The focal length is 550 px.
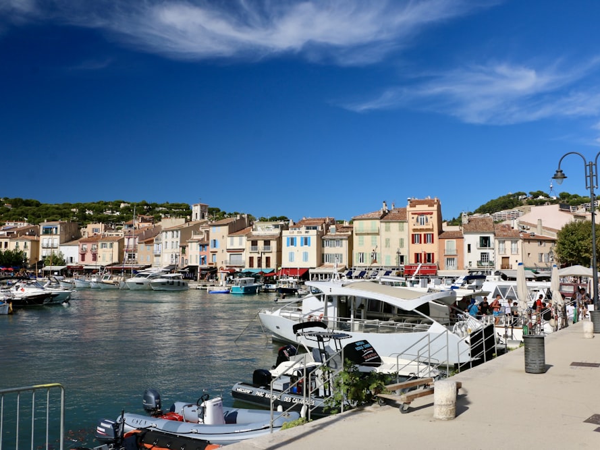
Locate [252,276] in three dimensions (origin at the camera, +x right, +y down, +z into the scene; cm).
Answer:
(-662, 710, 7595)

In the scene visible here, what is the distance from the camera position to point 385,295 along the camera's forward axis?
62.1ft

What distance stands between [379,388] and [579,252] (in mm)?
52872

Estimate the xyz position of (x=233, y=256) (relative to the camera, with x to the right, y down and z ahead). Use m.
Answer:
(-9.68, 4.51, 79.70)

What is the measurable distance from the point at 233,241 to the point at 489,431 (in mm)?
73624

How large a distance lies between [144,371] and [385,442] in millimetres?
14963

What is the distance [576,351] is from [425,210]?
52.4 meters

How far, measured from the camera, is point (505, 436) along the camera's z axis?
7053 millimetres

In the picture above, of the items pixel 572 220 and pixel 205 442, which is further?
pixel 572 220

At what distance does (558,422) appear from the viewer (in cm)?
771

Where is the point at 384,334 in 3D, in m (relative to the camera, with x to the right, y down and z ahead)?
(2.86, 3.74, 18.65)

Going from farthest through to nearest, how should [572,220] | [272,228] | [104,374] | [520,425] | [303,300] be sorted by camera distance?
[272,228] → [572,220] → [303,300] → [104,374] → [520,425]

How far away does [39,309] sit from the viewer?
44.4 meters

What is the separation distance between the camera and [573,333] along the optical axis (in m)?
18.6

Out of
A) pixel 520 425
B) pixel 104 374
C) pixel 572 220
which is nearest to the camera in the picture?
pixel 520 425

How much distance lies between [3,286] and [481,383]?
5486 cm

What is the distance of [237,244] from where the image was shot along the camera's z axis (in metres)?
79.6

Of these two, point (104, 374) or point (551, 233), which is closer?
point (104, 374)

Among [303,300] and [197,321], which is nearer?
[303,300]

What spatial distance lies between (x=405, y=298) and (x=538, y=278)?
43.0 meters

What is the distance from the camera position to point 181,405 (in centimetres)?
1257

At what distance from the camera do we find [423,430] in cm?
738

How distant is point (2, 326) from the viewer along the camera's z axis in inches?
1305
